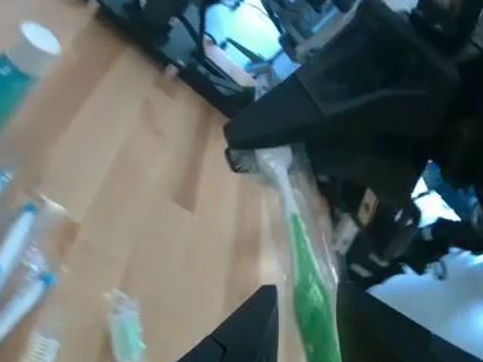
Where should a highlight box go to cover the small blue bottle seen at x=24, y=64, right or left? left
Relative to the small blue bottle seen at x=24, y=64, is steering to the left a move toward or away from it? toward
